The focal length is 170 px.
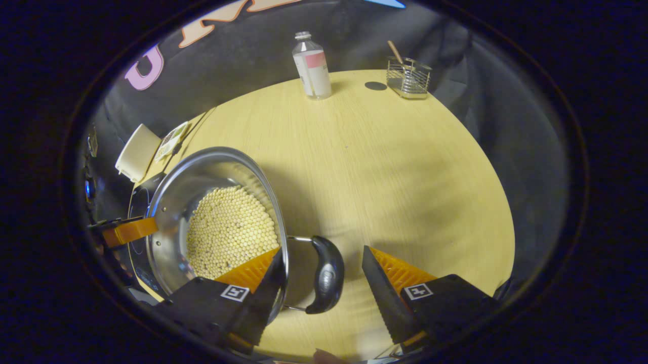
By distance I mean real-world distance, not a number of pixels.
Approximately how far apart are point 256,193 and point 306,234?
0.095m

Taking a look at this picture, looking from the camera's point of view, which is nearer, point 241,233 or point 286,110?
point 241,233

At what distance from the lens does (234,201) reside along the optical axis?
8.64 inches

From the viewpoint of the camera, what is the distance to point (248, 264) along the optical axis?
0.346 feet

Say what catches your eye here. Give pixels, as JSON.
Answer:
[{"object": "pot", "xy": [177, 202]}]

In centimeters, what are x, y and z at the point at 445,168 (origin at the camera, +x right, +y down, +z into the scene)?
(18.9, -3.2, 20.2)

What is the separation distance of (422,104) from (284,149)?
1.074ft

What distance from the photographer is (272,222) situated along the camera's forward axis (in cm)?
19.6

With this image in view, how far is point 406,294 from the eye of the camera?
0.200 feet

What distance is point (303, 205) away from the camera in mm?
209

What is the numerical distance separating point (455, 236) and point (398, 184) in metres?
0.120

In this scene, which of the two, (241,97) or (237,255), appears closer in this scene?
(237,255)

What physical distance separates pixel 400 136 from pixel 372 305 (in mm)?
284

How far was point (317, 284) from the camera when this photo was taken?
4.06 inches

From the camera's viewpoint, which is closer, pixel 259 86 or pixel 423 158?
pixel 423 158

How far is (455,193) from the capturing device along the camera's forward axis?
0.594 feet

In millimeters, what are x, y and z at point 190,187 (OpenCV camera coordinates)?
(-231, 4, 208)

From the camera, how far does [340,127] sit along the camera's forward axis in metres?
0.268
